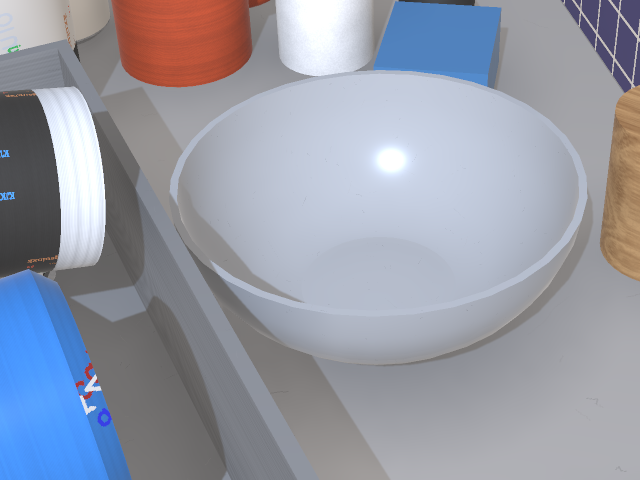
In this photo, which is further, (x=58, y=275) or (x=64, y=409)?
(x=58, y=275)

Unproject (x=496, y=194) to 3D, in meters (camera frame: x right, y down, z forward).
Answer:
(0.073, -0.019, 0.535)

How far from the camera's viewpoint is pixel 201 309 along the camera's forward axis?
407 millimetres

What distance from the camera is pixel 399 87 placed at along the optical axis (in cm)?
54.8

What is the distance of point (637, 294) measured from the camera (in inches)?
20.28

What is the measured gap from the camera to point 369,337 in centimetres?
43.4

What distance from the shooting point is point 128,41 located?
650mm

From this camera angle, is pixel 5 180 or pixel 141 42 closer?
pixel 5 180

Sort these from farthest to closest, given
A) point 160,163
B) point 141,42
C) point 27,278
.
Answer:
1. point 141,42
2. point 160,163
3. point 27,278

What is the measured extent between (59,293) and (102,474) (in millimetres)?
52

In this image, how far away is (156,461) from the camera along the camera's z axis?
45.2 cm

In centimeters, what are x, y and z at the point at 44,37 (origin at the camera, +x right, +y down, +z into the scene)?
(-12.4, -9.1, 58.1)

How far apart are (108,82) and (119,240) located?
0.513 feet

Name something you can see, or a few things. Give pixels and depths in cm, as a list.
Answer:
- bowl [378,212]: 55.3 cm

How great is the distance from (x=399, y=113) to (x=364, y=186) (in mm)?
35

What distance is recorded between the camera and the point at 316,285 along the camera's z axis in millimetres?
522

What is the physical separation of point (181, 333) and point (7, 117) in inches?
3.80

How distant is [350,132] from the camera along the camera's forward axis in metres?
0.556
